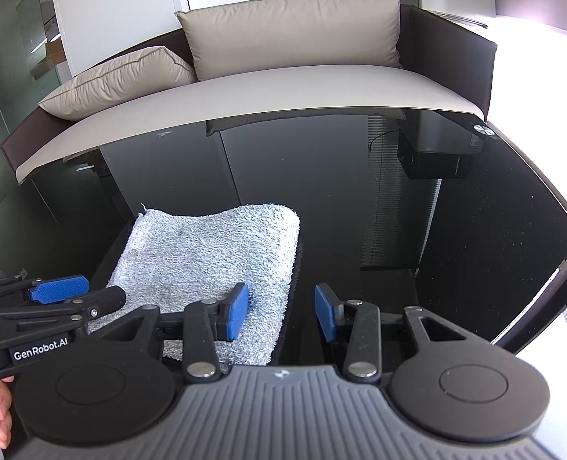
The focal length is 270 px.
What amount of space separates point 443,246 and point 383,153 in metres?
0.15

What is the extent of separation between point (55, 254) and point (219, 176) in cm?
23.6

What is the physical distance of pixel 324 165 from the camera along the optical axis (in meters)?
0.29

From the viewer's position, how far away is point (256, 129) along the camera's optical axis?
1.286ft

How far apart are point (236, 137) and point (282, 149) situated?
0.09 metres

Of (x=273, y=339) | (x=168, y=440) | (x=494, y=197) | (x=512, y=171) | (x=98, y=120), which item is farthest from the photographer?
(x=98, y=120)

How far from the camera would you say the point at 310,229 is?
22.3 centimetres

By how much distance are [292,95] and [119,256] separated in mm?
562

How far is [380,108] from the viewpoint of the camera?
403 millimetres

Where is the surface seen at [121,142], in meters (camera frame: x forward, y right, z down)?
(0.490, -0.349, -0.187)

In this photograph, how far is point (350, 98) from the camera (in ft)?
1.89

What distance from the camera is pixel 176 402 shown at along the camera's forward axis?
45 millimetres

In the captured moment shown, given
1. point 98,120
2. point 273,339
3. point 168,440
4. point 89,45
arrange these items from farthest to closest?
1. point 89,45
2. point 98,120
3. point 273,339
4. point 168,440

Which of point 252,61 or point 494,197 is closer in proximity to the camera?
point 494,197

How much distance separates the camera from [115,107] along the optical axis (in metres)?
1.00

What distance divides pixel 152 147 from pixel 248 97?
0.34 m

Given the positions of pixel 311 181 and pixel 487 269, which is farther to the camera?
pixel 311 181

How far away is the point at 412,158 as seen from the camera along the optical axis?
0.28 m

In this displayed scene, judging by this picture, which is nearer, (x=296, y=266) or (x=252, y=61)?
(x=296, y=266)

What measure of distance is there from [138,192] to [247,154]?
0.493 ft

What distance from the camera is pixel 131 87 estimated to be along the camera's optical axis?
37.90 inches

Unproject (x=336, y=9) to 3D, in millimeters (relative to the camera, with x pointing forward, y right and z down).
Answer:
(778, 206, -849)

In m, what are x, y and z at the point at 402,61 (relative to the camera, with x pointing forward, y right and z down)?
(0.942, 0.522, -0.734)
